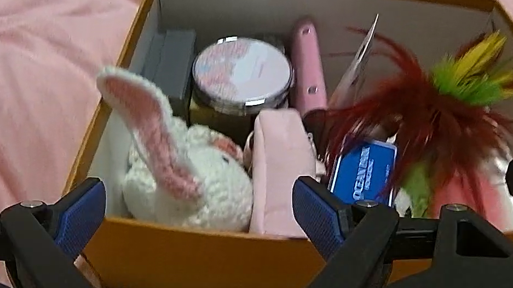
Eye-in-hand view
Discarding the one that sits higher in the picture, which of the white knitted rabbit or the grey block at (x=174, y=63) is kept?
A. the grey block
B. the white knitted rabbit

B

As the camera sees it, on which side, right or left, is the grey block at (x=174, y=63) free to be touched without a sideways swipe also catching the feather toy?
A. left
B. right

A

After exchanging the positions of the white knitted rabbit and the grey block at (x=174, y=63), would the camera see the grey block at (x=174, y=63) as the nearer of the two?
A. no
B. yes

B

A gripper sweeps horizontally across the image from the right edge to the left edge. Which does it pass first, the grey block at (x=174, y=63) or the feather toy?
A. the feather toy
B. the grey block

A

Reading the picture downward from its upper edge, which comes last, the feather toy or the blue card at (x=362, y=172)?
A. the blue card
B. the feather toy

A

From the camera's view, which side of the white knitted rabbit should I push, right or left, to slide it toward the blue card at (x=362, y=172)?
A. left
B. right

A

